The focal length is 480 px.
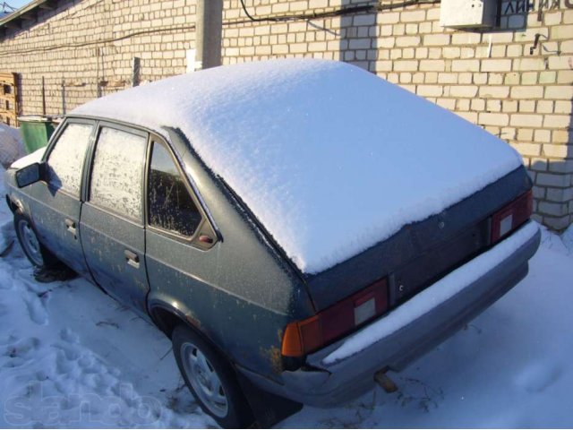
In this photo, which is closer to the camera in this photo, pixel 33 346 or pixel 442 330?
pixel 442 330

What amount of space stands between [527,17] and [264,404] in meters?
4.20

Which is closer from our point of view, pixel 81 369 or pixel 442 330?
pixel 442 330

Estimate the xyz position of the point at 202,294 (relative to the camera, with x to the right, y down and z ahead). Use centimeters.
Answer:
(-37, 35, 212)

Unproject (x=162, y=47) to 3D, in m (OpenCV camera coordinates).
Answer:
(-2.33, -3.14, 9.02)

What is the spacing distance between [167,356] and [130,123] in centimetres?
144

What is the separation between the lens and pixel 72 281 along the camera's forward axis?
4.06m

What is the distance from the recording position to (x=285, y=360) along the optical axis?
5.99ft

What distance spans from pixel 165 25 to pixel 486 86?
6.26 metres

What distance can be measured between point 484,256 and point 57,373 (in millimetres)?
2505

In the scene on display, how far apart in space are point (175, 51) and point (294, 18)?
120 inches

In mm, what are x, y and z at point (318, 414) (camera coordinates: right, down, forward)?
(160, 1006, 2420)

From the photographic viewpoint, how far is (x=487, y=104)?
4848mm

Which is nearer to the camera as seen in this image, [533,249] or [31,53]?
[533,249]

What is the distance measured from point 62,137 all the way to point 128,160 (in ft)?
3.51

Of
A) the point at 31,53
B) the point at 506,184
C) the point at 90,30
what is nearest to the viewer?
the point at 506,184

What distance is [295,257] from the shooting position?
70.9 inches

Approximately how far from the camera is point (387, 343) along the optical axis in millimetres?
1910

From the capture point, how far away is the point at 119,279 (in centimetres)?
279

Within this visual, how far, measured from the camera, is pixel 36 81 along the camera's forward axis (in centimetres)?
1428

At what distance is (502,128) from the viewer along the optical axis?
4.75 meters

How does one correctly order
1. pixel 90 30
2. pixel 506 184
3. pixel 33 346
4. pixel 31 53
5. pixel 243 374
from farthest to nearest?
pixel 31 53
pixel 90 30
pixel 33 346
pixel 506 184
pixel 243 374

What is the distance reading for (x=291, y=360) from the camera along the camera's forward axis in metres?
1.82
